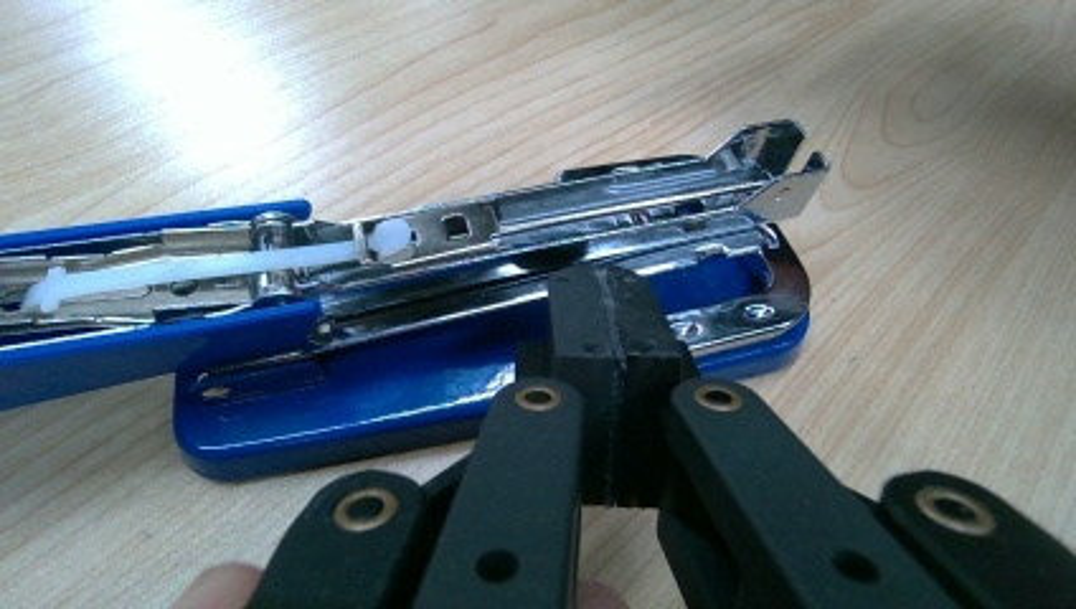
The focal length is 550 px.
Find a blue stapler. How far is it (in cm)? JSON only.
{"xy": [333, 331], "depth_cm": 10.0}
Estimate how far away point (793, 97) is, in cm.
18.8
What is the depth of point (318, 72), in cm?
17.3
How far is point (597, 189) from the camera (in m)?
0.112
